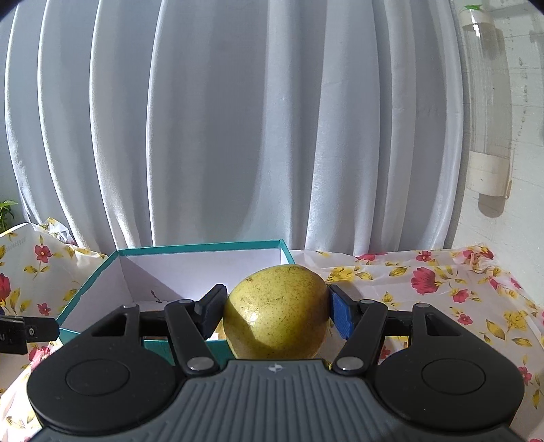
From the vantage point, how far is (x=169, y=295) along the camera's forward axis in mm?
409

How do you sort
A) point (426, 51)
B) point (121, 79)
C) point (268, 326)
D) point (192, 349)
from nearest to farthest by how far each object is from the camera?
point (192, 349), point (268, 326), point (121, 79), point (426, 51)

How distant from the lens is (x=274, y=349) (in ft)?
0.342

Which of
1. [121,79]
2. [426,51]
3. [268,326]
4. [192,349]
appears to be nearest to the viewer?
[192,349]

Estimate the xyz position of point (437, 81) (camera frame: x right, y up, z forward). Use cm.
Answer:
(38.8, 35.4, 43.7)

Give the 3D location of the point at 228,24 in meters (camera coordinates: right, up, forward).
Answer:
(-0.091, 0.399, 0.369)

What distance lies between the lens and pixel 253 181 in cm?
50.9

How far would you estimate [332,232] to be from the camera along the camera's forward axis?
54.8 cm

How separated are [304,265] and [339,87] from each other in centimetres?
36.3

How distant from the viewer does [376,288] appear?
43.3 centimetres

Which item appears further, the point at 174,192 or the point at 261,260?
the point at 174,192

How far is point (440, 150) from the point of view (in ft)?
1.664

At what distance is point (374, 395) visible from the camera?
4.4 cm

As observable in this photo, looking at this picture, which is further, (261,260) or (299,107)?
(299,107)

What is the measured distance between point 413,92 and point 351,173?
0.239 meters

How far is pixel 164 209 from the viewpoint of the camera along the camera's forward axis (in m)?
0.484

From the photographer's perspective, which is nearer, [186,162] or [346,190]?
[186,162]

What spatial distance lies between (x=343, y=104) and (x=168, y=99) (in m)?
0.334

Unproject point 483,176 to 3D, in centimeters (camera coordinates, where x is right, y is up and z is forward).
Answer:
(39.8, 10.0, 35.5)

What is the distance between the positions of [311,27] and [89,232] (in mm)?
678

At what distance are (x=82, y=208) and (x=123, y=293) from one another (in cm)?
27.7

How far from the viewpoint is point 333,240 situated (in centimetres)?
55.7

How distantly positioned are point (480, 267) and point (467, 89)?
0.412 metres
